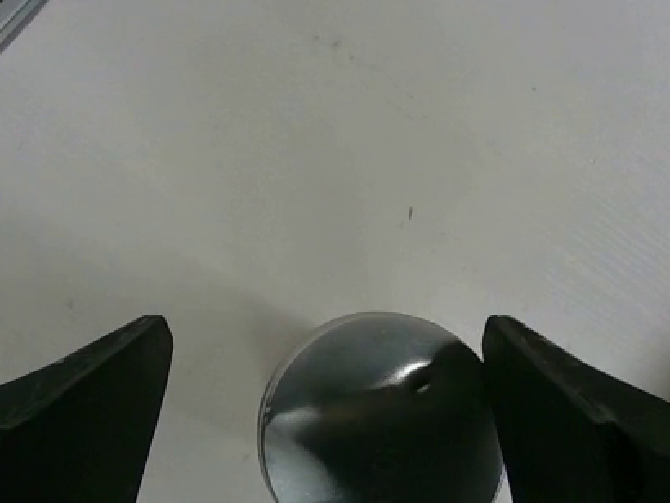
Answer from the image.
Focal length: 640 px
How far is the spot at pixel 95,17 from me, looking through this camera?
Roughly 314 mm.

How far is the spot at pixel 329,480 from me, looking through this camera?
Roughly 143 mm.

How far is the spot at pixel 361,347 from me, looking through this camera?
Roughly 149 mm.

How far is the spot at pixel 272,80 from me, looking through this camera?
Roughly 315 mm.

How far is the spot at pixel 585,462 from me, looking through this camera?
Roughly 85 mm.

